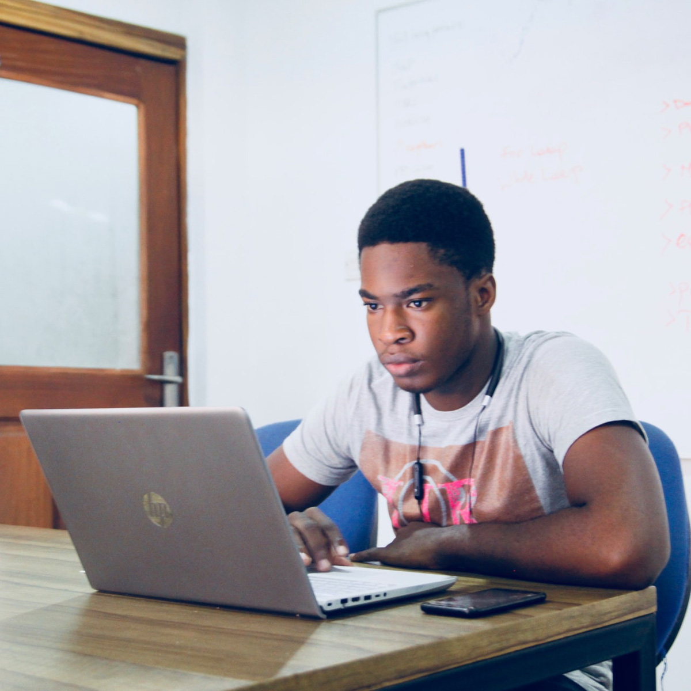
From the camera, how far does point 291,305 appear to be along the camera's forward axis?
9.90ft

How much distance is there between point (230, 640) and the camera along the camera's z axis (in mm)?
735

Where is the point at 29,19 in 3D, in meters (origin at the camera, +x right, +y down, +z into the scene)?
(-0.94, -0.97, 2.71)

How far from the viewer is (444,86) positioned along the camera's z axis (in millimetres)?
2674

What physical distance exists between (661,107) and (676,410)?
2.45 feet

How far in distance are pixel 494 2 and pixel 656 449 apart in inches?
66.9

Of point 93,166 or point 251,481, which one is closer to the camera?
point 251,481

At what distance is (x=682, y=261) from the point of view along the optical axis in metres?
2.20

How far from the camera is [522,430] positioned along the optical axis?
132cm

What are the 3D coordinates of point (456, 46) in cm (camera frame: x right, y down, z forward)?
(32, -87, 265)

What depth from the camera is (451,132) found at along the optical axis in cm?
265

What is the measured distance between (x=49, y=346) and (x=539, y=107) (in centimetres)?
159

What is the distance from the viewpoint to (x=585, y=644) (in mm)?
833

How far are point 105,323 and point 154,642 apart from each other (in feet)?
7.41

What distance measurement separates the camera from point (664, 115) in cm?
224

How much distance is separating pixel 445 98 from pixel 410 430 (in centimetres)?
153

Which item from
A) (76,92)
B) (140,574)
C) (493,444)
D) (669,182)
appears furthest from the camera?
(76,92)

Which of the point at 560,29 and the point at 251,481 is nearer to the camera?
the point at 251,481

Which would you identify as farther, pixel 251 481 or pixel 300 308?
pixel 300 308

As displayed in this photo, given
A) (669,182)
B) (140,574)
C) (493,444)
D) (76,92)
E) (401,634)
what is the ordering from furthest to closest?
(76,92) → (669,182) → (493,444) → (140,574) → (401,634)

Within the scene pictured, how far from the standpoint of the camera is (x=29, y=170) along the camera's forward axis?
9.00 feet

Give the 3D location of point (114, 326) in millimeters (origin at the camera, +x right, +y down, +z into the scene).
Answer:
(-740, -62, 2916)

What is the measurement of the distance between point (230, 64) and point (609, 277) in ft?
5.07
